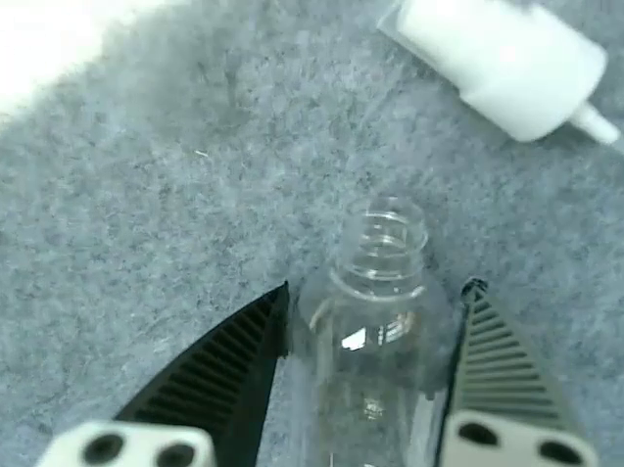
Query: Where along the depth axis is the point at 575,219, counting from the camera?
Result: I'd say 117 millimetres.
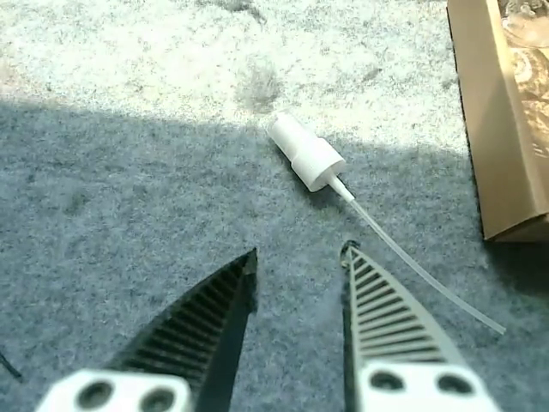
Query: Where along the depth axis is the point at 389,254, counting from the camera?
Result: I'd say 188 millimetres.
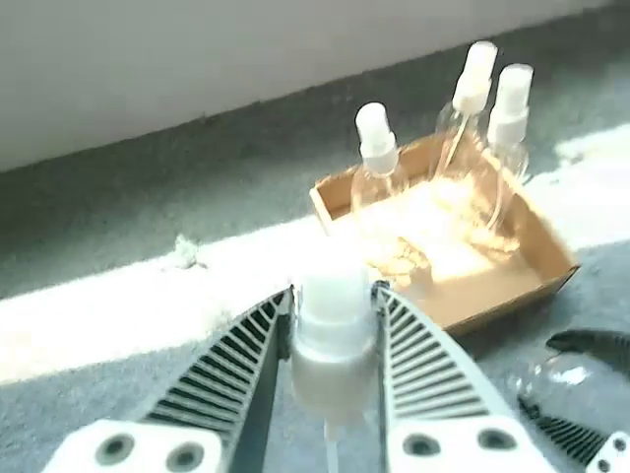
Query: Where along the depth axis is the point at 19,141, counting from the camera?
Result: I'd say 463 millimetres.
